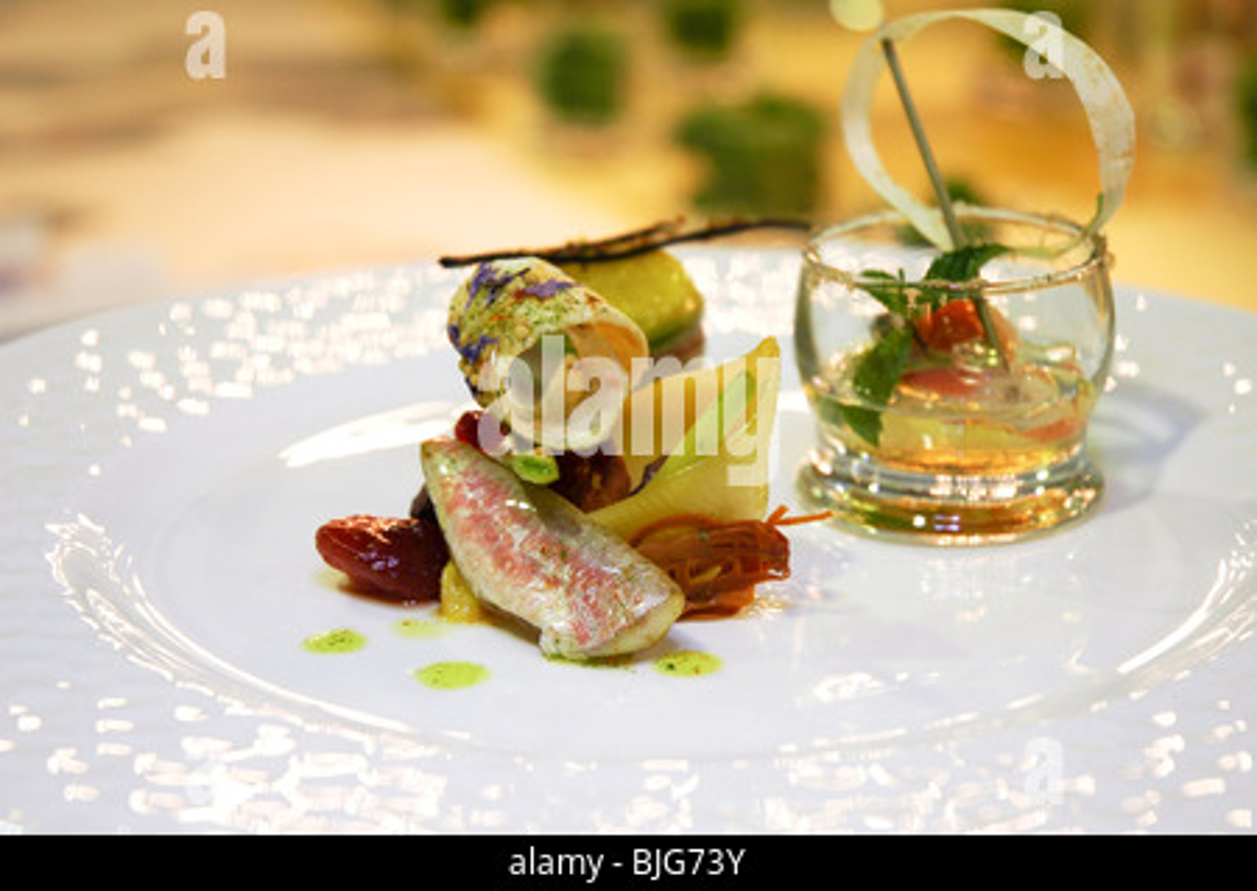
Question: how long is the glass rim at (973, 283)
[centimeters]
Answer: Approx. 5.9cm.

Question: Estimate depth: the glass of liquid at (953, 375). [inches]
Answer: Approx. 20.6in.

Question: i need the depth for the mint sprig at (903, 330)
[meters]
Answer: Approx. 0.520m.

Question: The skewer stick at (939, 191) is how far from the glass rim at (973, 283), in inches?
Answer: Approx. 1.6in.

